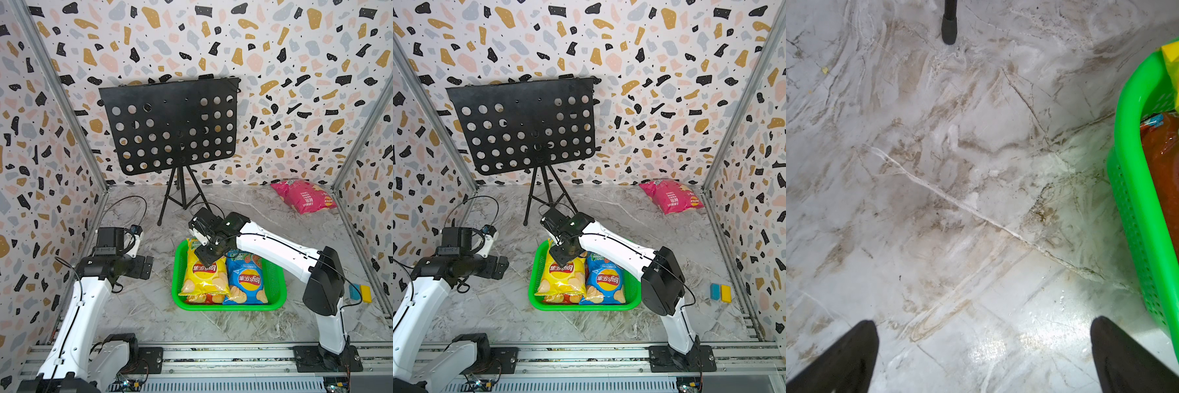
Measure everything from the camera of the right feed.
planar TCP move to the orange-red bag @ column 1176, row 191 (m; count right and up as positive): (0.16, 0.01)
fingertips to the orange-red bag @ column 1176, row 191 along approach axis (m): 0.11
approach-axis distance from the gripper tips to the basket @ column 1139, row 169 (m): 0.08
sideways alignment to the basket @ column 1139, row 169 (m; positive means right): 0.10
